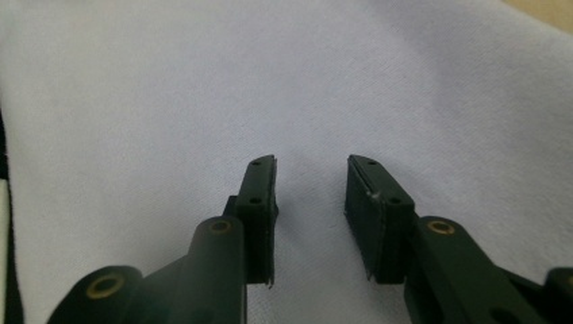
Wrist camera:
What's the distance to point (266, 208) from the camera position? 7.3 cm
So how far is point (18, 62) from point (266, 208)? 28.7 cm
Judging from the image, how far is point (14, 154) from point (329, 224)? 22.1 cm
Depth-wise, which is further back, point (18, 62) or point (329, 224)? Point (18, 62)
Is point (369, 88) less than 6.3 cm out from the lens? No
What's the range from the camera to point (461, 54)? 14.6 cm
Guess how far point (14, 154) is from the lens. 20.2 cm
